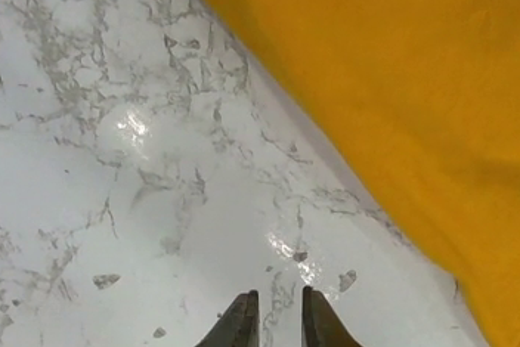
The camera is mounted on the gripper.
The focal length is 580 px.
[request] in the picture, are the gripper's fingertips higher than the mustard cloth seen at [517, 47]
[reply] No.
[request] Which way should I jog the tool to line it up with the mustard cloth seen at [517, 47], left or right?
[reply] Going by the photo, right.
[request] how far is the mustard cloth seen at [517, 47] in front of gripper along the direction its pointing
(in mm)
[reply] Estimated 118 millimetres.
